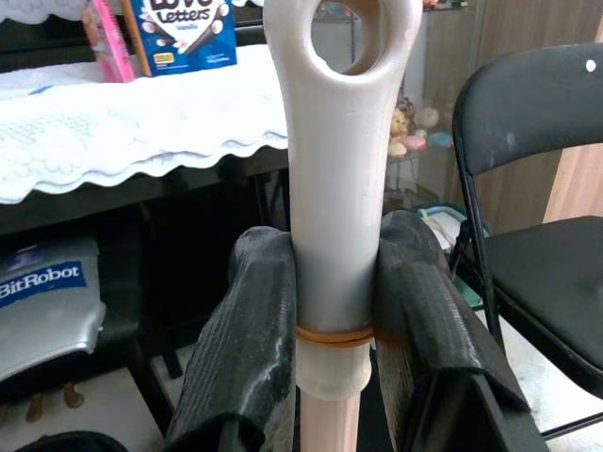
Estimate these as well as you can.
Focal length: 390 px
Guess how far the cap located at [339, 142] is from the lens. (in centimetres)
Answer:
about 7.1 cm
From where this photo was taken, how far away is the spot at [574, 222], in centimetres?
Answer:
about 82.8 cm
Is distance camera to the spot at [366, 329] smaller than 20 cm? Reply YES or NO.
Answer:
YES
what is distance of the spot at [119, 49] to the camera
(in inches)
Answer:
about 19.9 in
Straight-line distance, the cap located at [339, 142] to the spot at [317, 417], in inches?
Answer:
about 3.3 in
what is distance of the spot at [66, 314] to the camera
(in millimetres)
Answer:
about 539 mm
